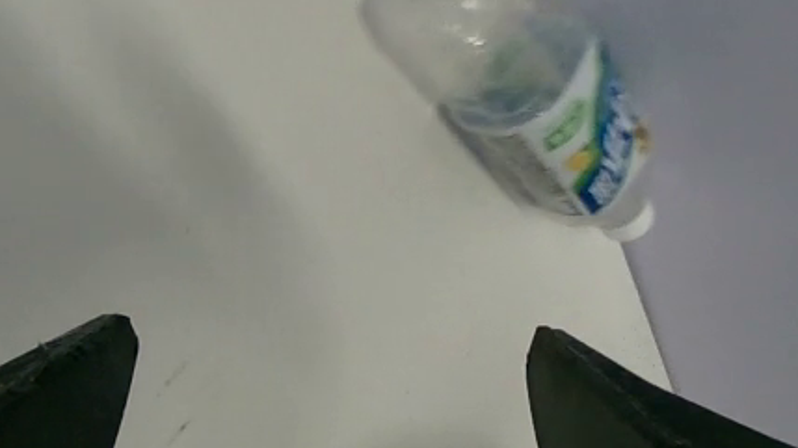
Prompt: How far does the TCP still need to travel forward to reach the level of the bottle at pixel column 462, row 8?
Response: 21.2 centimetres.

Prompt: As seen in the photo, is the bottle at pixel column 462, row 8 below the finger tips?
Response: No.

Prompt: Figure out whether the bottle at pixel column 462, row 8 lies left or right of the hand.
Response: Right.

